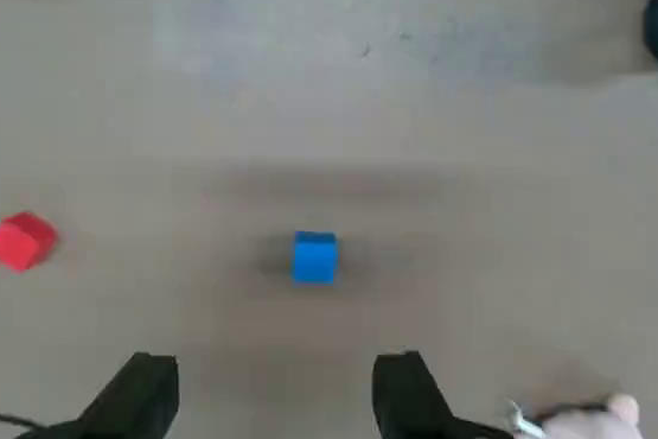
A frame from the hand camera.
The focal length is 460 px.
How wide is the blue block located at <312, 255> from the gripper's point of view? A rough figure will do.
0.04 m.
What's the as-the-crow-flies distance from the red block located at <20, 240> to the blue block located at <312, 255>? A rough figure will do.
0.25 m.
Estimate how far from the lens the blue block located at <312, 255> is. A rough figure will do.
0.39 m.
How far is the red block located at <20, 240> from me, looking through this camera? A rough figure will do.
0.38 m.
